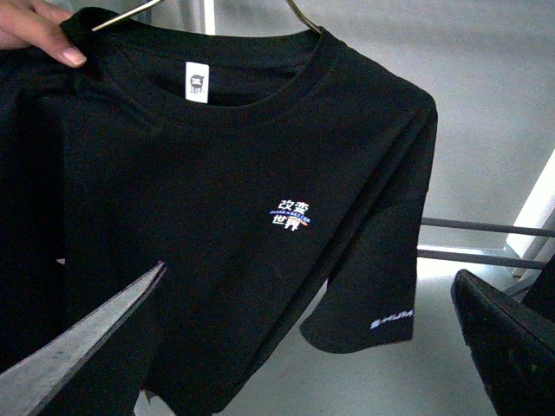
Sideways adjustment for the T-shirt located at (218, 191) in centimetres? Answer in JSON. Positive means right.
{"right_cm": -6.1}
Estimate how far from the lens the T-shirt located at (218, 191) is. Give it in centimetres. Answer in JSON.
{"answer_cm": 30.9}
